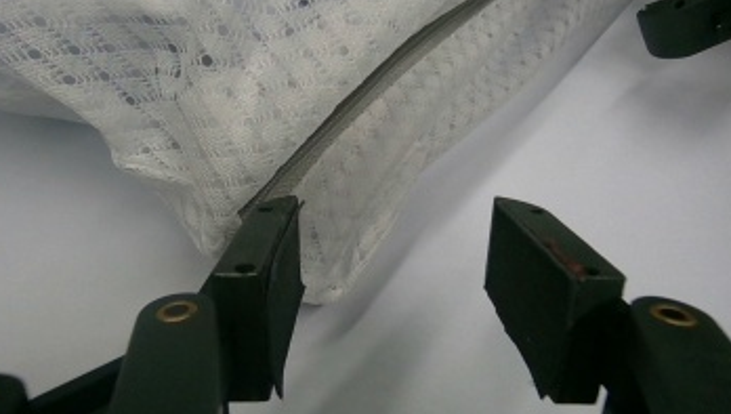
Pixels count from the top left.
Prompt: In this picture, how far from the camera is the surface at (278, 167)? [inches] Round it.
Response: 4in

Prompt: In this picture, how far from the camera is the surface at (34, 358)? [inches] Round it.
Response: 5in

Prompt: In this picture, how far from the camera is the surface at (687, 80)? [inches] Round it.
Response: 7in

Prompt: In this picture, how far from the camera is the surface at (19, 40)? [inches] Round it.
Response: 3in

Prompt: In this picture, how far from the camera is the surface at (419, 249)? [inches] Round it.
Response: 6in

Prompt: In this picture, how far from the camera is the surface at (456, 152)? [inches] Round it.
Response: 6in

